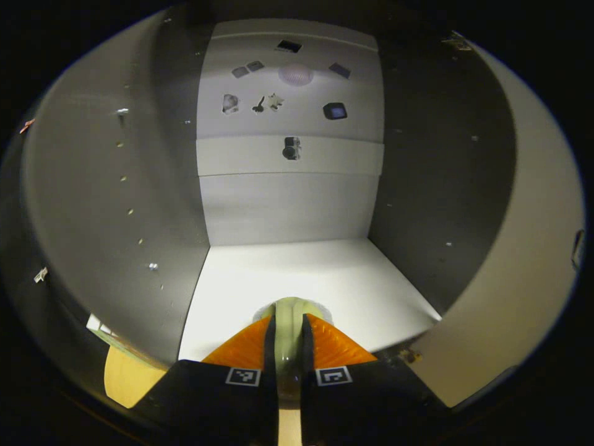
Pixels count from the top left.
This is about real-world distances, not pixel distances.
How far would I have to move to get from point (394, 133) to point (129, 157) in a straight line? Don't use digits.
thirty-nine centimetres

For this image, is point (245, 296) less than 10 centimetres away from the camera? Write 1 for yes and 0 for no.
0

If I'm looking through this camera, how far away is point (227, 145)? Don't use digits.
thirty centimetres

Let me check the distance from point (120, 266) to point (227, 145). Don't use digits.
twenty-seven centimetres

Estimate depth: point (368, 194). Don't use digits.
thirty-eight centimetres

